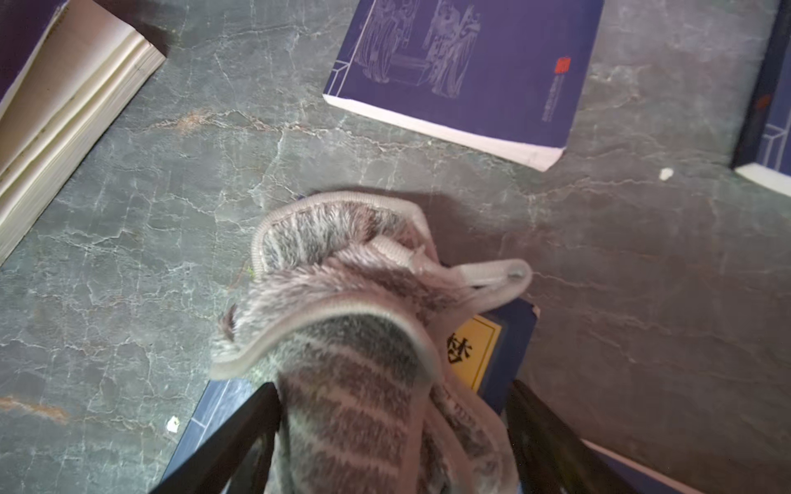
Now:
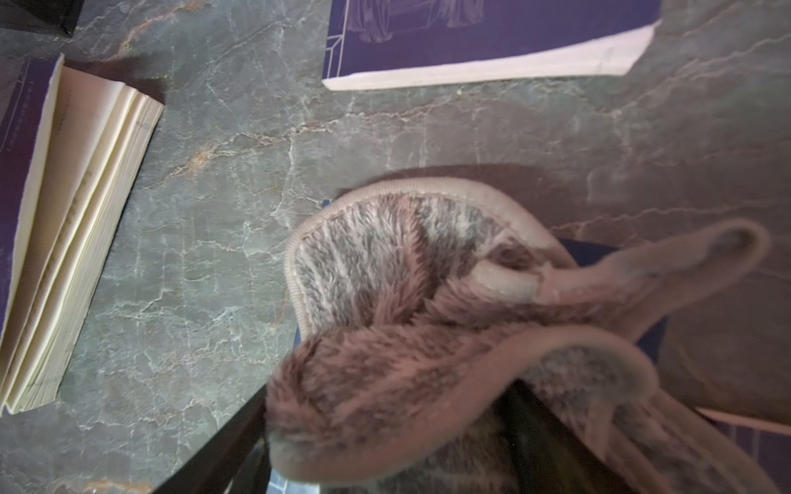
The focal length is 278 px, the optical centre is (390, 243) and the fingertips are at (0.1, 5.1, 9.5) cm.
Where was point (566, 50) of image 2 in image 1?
[507, 142]
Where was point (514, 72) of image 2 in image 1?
[471, 143]
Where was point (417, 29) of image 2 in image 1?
[409, 83]
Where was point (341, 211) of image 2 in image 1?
[309, 207]
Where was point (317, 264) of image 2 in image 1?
[282, 248]
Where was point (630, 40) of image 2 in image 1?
[547, 152]
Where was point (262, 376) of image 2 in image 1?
[205, 329]
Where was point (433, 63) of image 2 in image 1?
[414, 115]
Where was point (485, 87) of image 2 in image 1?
[449, 146]
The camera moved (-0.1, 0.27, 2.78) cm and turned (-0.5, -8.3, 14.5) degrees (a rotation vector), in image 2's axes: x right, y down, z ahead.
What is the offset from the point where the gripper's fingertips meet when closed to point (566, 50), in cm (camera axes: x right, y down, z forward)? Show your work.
In image 1: (507, 142)
Lens distortion: small
Corrected for the turn = (507, 142) rotated by (0.5, 8.3, -14.5) degrees = (525, 99)
Parallax in y = 99 − 50 = 49 px
Pixels from centre = 99 − 243 = -144 px
Depth = (focal length × move down − pixels from centre × move ahead) ÷ parallax = (278 × 0.27 − (-144) × 2.78) ÷ 49 = (75.06 − (-400.32)) ÷ 49 = 475.38 ÷ 49 = 9.7 cm
Right of the camera ≈ 6.2 cm
Down from the camera ≈ -6.3 cm
From the fingertips = (right, down, depth) − fingertips = (6.2, -6.3, 9.7) − (0.1, 5.1, 9.5) = (6.1, -11.4, 0.2) cm
Between the fingers? no
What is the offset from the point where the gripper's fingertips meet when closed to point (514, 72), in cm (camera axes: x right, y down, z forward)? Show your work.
In image 1: (471, 143)
Lens distortion: small
Corrected for the turn = (471, 143) rotated by (0.5, 8.3, -14.5) degrees = (487, 112)
Parallax in y = 112 − 72 = 40 px
Pixels from centre = 112 − 243 = -131 px
Depth = (focal length × move down − pixels from centre × move ahead) ÷ parallax = (278 × 0.27 − (-131) × 2.78) ÷ 40 = (75.06 − (-364.18)) ÷ 40 = 439.24 ÷ 40 = 11.0 cm
Right of the camera ≈ 4.9 cm
Down from the camera ≈ -6.3 cm
From the fingertips = (right, down, depth) − fingertips = (4.9, -6.3, 11.0) − (0.1, 5.1, 9.5) = (4.8, -11.4, 1.5) cm
Between the fingers? no
